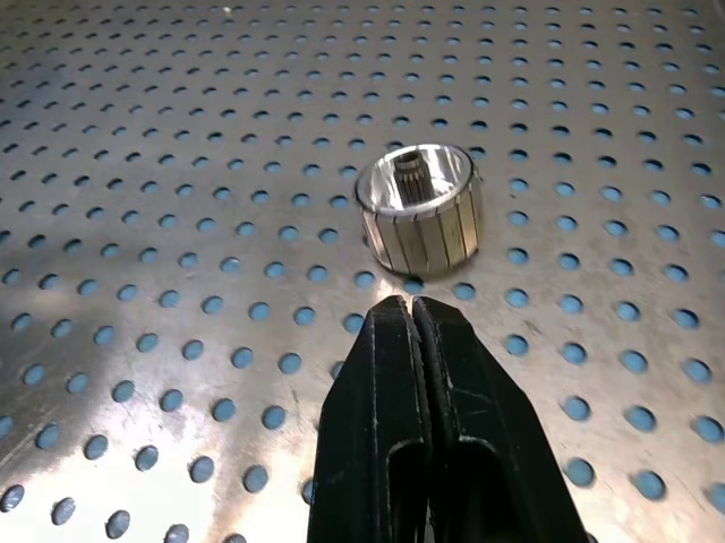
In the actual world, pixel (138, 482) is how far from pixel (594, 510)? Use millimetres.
108
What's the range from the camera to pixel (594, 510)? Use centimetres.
9.8
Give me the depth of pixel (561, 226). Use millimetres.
139
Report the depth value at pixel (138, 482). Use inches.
4.4
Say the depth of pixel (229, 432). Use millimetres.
116
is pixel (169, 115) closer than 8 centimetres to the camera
nope
